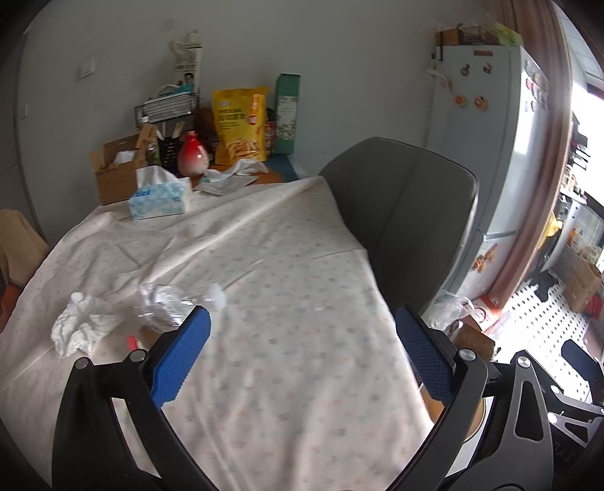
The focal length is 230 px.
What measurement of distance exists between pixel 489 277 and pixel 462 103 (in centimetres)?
95.8

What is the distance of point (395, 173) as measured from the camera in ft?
1.828

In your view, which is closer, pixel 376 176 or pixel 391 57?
pixel 376 176

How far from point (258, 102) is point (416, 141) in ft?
2.791

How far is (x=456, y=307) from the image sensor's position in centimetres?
86.7

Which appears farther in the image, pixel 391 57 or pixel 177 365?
pixel 391 57

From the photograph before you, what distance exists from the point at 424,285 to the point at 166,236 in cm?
50.5

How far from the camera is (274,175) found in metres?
0.706

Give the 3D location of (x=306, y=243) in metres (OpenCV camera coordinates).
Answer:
(0.009, 0.001, 0.402)

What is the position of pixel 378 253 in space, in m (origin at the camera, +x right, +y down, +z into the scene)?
(0.205, 0.030, 0.596)

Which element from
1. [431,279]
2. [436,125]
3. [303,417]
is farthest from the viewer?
[436,125]

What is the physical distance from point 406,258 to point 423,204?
0.423ft

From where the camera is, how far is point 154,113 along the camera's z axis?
67.8 cm

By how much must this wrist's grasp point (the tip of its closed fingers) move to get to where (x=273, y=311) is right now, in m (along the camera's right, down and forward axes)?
(-0.035, 0.050, 0.144)

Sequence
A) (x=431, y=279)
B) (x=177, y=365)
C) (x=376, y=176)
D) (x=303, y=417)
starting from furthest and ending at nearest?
(x=376, y=176), (x=431, y=279), (x=303, y=417), (x=177, y=365)

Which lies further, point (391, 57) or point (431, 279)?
point (391, 57)

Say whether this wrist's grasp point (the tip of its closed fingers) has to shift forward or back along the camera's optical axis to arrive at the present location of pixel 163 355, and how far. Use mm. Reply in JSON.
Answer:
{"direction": "back", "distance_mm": 65}

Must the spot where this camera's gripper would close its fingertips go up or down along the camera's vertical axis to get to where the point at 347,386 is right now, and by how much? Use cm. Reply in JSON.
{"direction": "down", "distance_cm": 10.8}

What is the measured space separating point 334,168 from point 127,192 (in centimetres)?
61.8

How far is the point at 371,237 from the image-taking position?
612mm

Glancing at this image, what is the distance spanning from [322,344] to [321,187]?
1.466ft

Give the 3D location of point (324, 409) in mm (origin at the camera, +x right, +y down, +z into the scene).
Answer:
(21, 156, 175)

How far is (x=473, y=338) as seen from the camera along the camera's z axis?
714mm

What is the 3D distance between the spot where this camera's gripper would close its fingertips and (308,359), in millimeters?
127

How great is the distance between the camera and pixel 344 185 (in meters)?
0.644

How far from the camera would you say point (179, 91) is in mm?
686

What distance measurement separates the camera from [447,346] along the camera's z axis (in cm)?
7.0
